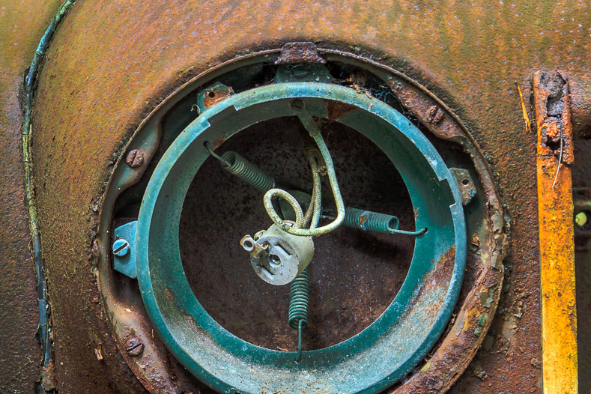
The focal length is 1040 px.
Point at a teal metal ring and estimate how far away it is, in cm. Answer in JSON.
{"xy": [345, 356], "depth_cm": 59.0}
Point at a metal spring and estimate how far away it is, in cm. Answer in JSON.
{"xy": [299, 306], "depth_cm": 60.1}
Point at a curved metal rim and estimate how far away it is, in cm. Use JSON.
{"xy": [314, 355], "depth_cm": 59.3}
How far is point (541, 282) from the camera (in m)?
0.557
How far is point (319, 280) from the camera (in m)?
0.642
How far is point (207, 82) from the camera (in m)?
0.565
